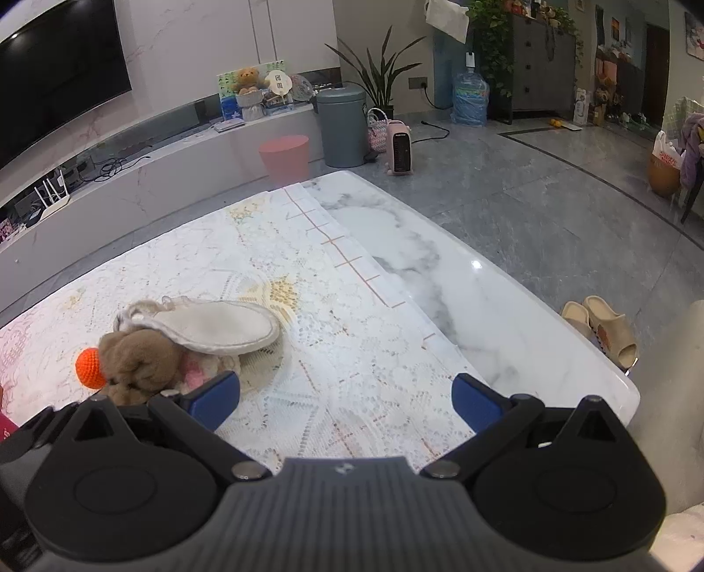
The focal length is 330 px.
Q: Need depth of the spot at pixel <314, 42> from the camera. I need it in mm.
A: 1474
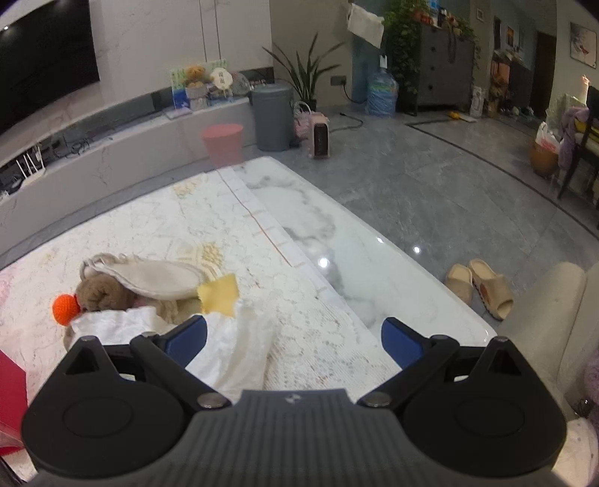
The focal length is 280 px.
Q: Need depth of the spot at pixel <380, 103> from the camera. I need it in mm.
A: 2132
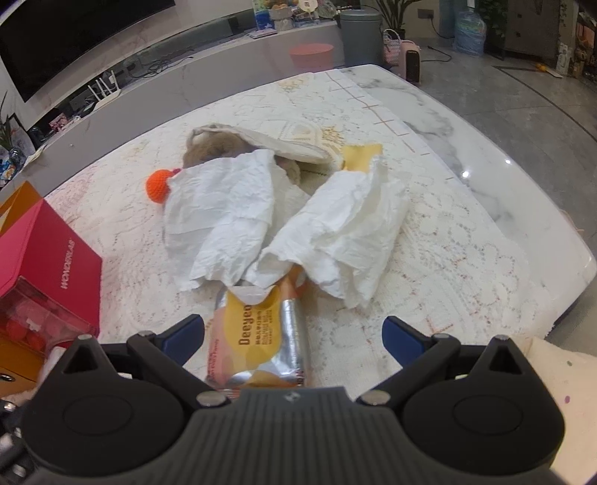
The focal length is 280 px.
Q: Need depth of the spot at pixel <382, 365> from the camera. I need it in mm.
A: 180
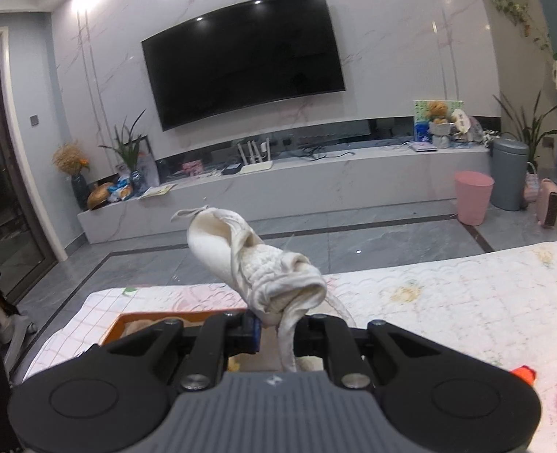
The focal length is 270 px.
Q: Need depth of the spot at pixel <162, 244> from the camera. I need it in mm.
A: 1686
